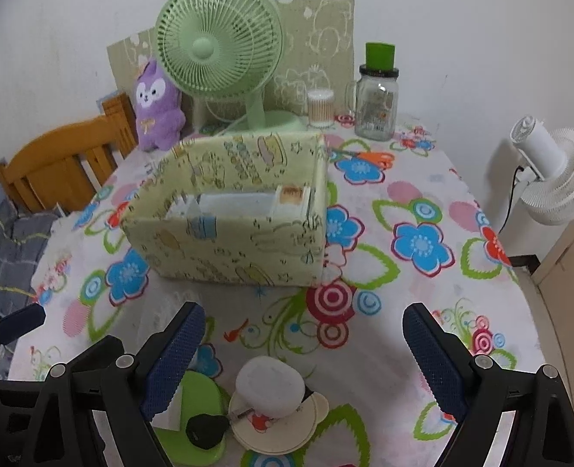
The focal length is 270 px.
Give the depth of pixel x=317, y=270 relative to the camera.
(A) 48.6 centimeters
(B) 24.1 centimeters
B
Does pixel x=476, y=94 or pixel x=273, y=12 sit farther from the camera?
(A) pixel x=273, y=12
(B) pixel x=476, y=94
B
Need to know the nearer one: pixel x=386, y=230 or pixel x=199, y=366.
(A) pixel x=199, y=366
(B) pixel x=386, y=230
A
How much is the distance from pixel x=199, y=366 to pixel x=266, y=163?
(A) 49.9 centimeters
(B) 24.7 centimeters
B
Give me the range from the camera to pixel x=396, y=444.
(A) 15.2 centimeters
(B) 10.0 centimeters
A
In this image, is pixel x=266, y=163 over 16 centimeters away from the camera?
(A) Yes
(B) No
A
